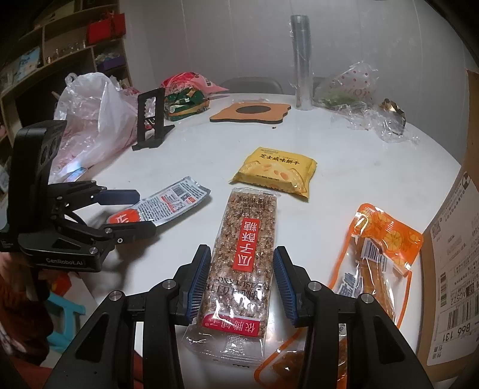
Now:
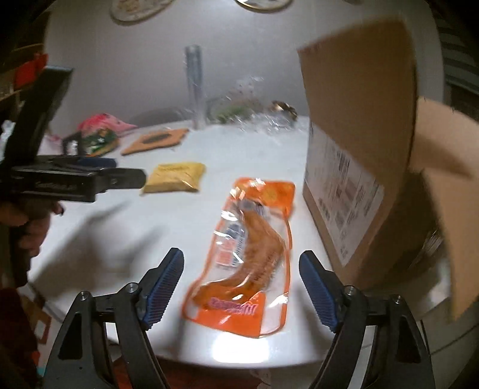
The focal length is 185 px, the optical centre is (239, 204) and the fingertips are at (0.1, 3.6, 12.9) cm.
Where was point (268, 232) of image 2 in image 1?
[384, 299]
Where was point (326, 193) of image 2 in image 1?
[454, 276]
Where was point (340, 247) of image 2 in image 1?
[437, 345]
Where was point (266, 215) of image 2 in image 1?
[386, 273]
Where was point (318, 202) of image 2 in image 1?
[439, 277]
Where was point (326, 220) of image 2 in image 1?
[439, 304]
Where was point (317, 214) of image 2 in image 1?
[431, 288]
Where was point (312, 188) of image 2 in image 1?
[438, 253]
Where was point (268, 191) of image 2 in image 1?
[393, 234]
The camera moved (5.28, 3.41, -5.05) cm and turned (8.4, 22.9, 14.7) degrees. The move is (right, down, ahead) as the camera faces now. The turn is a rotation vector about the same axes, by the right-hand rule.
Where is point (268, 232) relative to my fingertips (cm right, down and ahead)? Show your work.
In image 1: (384, 299)
Lens distortion: too large to triangulate
Depth: about 16.6 cm
Right of the camera = (x - centre x) * depth / focal length = (268 - 239) * 16.6 / 185 = 2.6 cm
Down from the camera = (y - centre y) * depth / focal length = (232 - 204) * 16.6 / 185 = 2.5 cm
From the fingertips = (right, down, depth) - fingertips = (2.6, 2.5, 16.6) - (0.1, 3.6, 12.9) = (2.5, -1.1, 3.7) cm
If I closed now, would that point be between the fingertips? no
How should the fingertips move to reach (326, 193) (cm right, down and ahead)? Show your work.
In image 1: (454, 276)
Lens distortion: large, but it has little effect on this depth
With the camera's turn undone = (454, 276) rotated by (-8.4, -22.9, -14.7) degrees = (346, 247)
Parallax in y = 247 - 193 = 54 px
Pixels from centre = 247 - 204 = 43 px
Depth = (focal length * move down - pixels from centre * move ahead) / parallax = (185 * 3.41 - 43 * (-5.05)) / 54 = (630.85 - (-217.15)) / 54 = 848 / 54 = 15.7 cm
Right of the camera: about 8.0 cm
Down from the camera: about -1.0 cm
From the fingertips = (right, down, depth) - fingertips = (8.0, -1.0, 15.7) - (0.1, 3.6, 12.9) = (7.9, -4.6, 2.8) cm
If I closed now, would that point be between the fingertips? no
